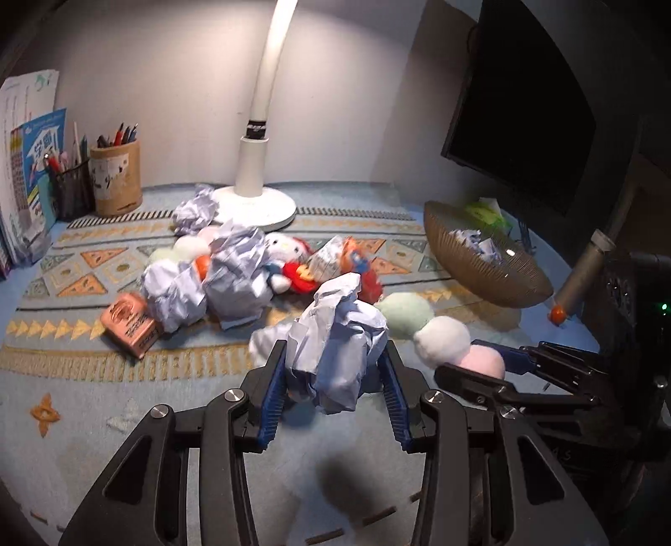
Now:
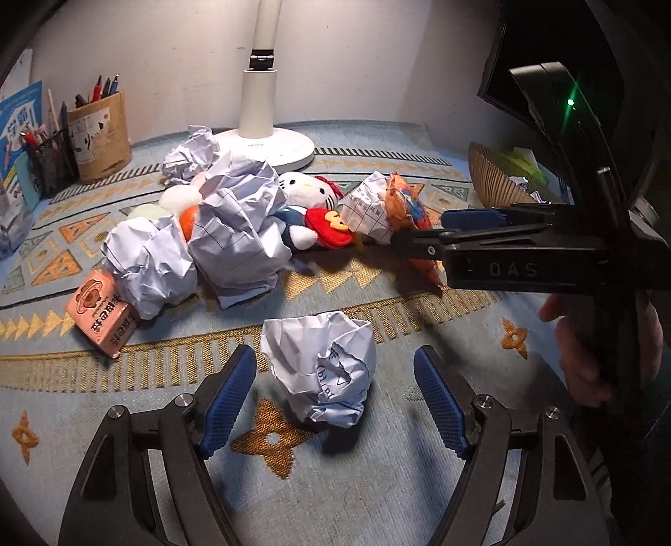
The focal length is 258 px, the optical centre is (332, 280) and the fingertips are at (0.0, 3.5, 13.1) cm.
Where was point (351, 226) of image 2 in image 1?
[315, 277]
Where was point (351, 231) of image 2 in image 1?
[315, 281]
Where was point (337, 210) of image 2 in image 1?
[307, 264]
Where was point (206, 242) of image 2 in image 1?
[216, 283]
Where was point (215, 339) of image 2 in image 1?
[217, 350]
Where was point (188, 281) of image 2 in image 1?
[201, 308]
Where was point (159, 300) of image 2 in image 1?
[179, 320]
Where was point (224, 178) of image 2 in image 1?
[228, 239]
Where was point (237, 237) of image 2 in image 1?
[237, 281]
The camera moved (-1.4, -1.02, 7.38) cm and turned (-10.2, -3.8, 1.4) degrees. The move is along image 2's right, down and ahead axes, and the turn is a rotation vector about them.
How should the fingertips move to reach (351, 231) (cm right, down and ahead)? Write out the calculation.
Same point in image 1: (315, 281)
Lens distortion: small
Corrected for the turn = (315, 281) rotated by (10.2, 3.8, -1.4) degrees = (332, 235)
Shift in x = 332 - 351 = -19 px
Pixels from centre = 332 - 332 = 0 px
Depth = (focal length * move right - pixels from centre * move ahead) / shift = (258 * (-1.4) - 0 * 7.38) / (-19) = (-361.2 - 0) / (-19) = -361.2 / (-19) = 19.0 cm
Right of the camera = (x - centre x) * depth / focal length = (351 - 332) * 19.0 / 258 = 1.4 cm
Down from the camera = (y - centre y) * depth / focal length = (231 - 280) * 19.0 / 258 = -3.6 cm
From the fingertips = (right, down, depth) - fingertips = (1.4, -3.6, 19.0) - (0.0, 3.5, 13.1) = (1.4, -7.1, 5.9) cm
Between the fingers? no
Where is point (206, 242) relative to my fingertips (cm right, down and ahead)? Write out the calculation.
Same point in image 1: (216, 283)
Lens distortion: small
Corrected for the turn = (216, 283) rotated by (10.2, 3.8, -1.4) degrees = (234, 240)
Shift in x = 234 - 206 = 28 px
Pixels from centre = 234 - 332 = -98 px
Depth = (focal length * move right - pixels from centre * move ahead) / shift = (258 * (-1.4) - (-98) * 7.38) / 28 = (-361.2 - (-723.24)) / 28 = 362.04 / 28 = 12.9 cm
Right of the camera ≈ -6.9 cm
Down from the camera ≈ -2.1 cm
From the fingertips = (right, down, depth) - fingertips = (-6.9, -2.1, 12.9) - (0.0, 3.5, 13.1) = (-6.9, -5.6, -0.2) cm
Between the fingers? no
